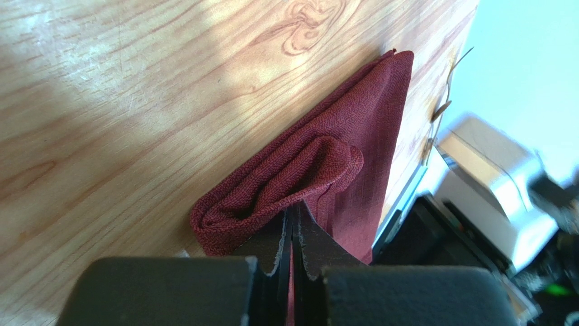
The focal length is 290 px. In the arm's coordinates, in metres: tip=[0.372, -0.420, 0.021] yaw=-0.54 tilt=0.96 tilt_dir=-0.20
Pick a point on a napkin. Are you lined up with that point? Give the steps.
Napkin: at (292, 173)
Where the gripper would land if lowered straight down: (279, 197)
Offset right in the image ≈ -0.003 m
Offset up in the image ≈ 0.021 m
Image right, in the arm's axes = (cos(yaw), sin(yaw)) = (cos(-0.54), sin(-0.54)) = (0.858, -0.514)
Image up, in the arm's axes = (-sin(yaw), cos(yaw)) = (0.514, 0.858)
Move = offset right × image right + offset up × image up = -0.003 × (0.858, -0.514) + 0.021 × (0.514, 0.858) = (0.008, 0.020) m
Target = tip + move = (0.372, -0.420) + (0.008, 0.020) = (0.380, -0.400) m
Length of the move = √(0.008² + 0.020²) = 0.022 m
Lined up (within 0.02 m)? 0.022 ≥ 0.02, so no
